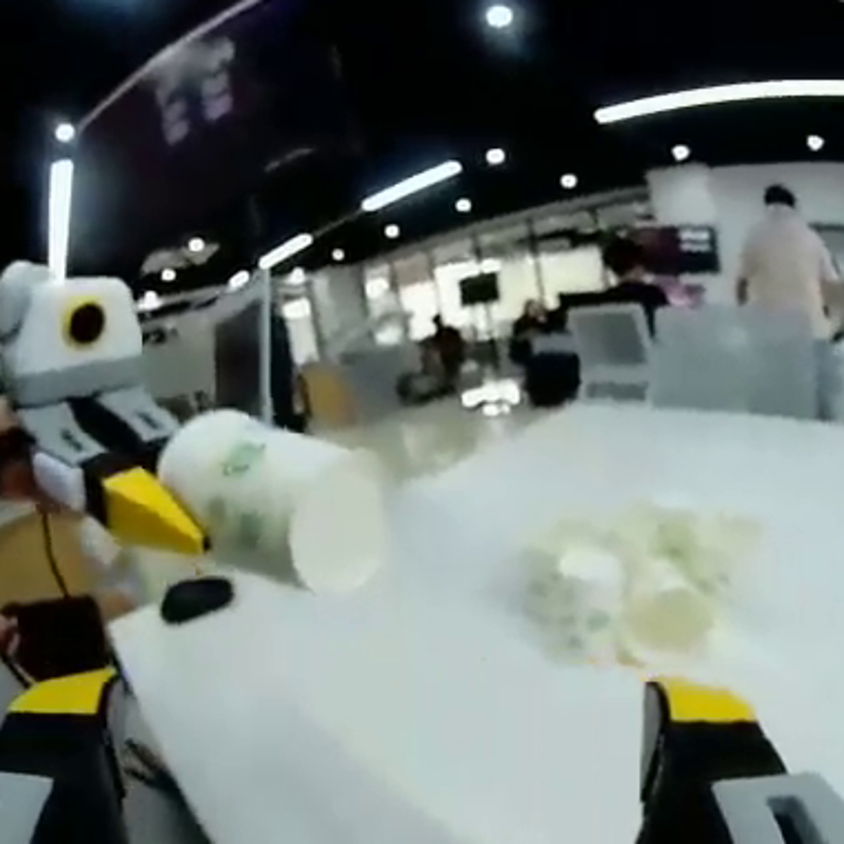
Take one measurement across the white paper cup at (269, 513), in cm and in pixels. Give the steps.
Real size ≈ 5.2 cm
Endpoints: (251, 572), (294, 435)
Size in pixels = √((294 - 251)² + (572 - 435)²) = 144 px
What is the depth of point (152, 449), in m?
0.205
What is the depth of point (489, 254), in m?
5.318
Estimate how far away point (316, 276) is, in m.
5.656
